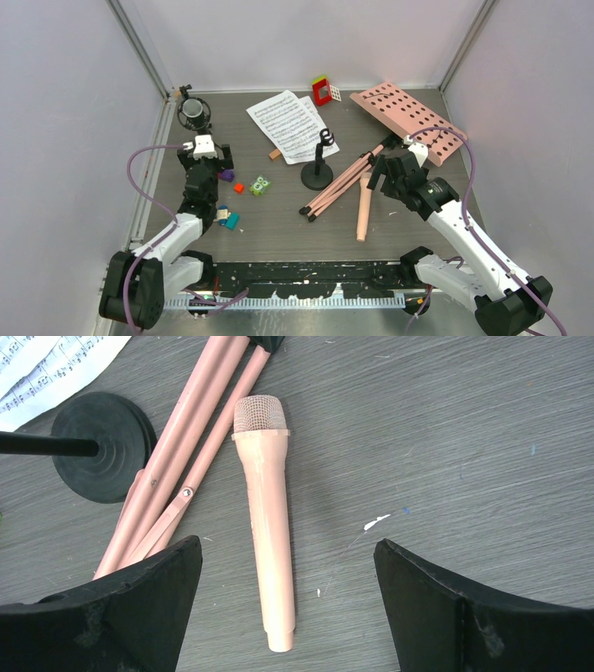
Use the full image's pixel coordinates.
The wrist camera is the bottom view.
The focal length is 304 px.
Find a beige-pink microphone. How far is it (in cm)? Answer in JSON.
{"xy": [269, 511], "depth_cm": 26.0}
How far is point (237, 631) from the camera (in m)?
0.32
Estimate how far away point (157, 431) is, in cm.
30.3
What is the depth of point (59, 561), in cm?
34.3
